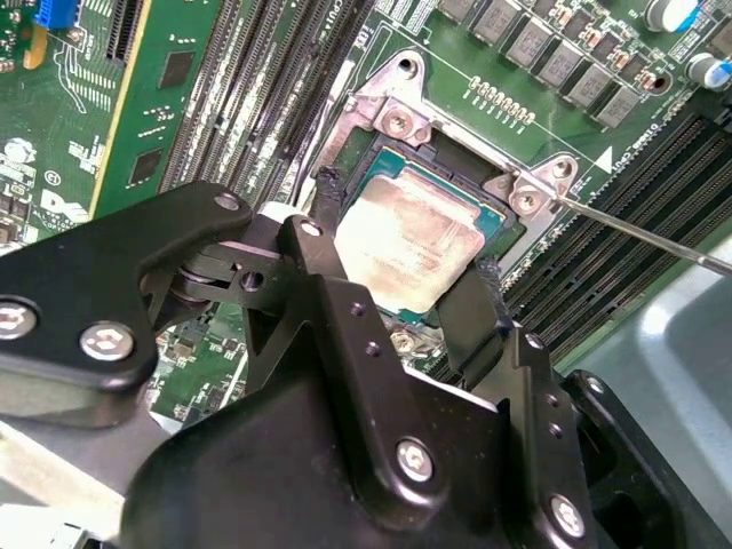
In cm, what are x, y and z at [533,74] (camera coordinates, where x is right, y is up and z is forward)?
(4.5, 5.3, 12.1)

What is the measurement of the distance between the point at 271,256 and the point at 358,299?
0.083ft

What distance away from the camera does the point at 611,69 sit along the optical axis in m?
0.119

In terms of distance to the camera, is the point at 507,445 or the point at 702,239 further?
the point at 702,239

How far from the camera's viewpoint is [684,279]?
15.7 cm

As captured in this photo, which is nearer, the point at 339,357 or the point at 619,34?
the point at 339,357

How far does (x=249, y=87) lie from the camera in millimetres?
126

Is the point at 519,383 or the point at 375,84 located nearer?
the point at 519,383

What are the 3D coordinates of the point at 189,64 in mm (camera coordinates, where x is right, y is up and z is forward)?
(-45, 53, 116)

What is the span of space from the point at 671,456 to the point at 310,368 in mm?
123

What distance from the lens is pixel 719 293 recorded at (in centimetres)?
14.8

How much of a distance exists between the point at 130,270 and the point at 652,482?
0.105m

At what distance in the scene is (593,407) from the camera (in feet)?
0.347

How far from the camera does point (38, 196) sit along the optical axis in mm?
153

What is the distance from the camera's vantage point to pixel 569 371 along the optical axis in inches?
7.15

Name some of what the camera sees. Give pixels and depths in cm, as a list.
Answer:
- thin metal rod (643,235): 10.6 cm
- cpu (406,246): 14.5 cm

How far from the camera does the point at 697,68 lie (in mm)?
117

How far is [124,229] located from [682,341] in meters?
0.168
